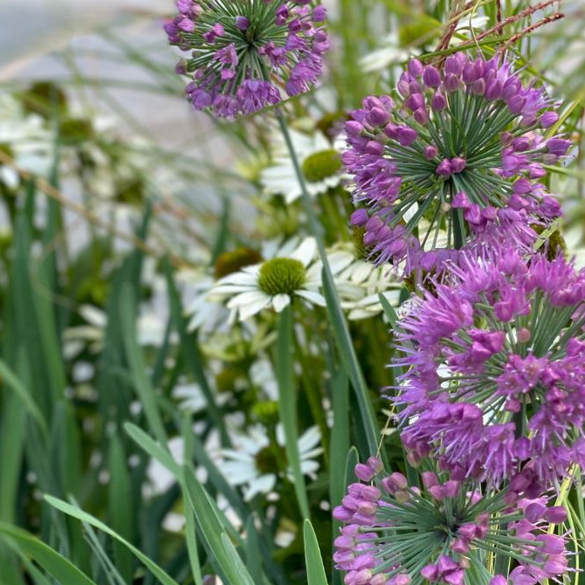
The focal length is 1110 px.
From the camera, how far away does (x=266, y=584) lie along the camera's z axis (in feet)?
1.50

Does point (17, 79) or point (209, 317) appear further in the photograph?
point (17, 79)

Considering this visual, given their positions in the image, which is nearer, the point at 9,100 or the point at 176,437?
the point at 176,437

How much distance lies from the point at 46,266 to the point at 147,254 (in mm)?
72

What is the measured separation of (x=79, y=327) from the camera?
863 mm

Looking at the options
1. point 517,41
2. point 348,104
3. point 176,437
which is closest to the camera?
point 517,41

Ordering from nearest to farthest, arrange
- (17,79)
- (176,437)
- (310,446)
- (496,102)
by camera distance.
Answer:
(496,102)
(310,446)
(176,437)
(17,79)

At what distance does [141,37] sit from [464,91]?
4.77ft

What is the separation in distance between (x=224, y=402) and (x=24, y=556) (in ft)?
0.78

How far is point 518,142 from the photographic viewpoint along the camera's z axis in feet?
0.97

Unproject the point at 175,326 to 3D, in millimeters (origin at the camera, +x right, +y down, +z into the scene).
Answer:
(-70, 21, 660)

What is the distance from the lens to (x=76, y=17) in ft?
4.49

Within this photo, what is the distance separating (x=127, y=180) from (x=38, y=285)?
0.54 ft

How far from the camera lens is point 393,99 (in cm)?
32

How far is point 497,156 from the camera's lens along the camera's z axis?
0.30m

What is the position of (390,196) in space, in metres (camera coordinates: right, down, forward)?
(0.03, -0.03, 0.30)

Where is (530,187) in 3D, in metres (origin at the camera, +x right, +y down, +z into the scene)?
(0.06, -0.03, 0.30)

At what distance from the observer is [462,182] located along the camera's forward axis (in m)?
0.30

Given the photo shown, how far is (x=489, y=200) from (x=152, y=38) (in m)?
1.37

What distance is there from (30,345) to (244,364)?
17 centimetres

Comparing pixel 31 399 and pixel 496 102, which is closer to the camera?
pixel 496 102

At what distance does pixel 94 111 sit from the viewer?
93 centimetres

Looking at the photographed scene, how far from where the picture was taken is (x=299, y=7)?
1.19 ft
